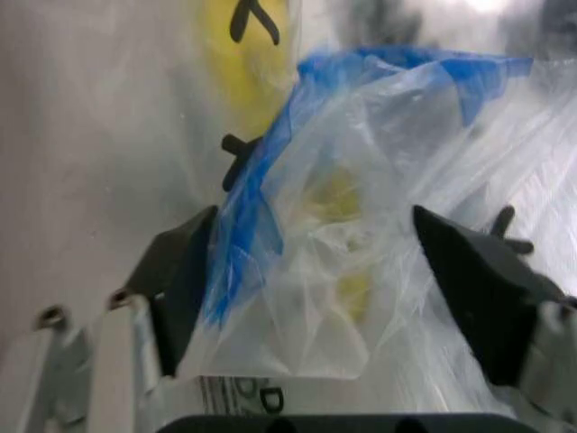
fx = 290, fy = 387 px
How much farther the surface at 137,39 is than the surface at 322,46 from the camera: 5.0 centimetres.
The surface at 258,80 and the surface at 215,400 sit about 16.5 centimetres from each other.
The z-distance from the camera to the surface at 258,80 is 21.2 centimetres.
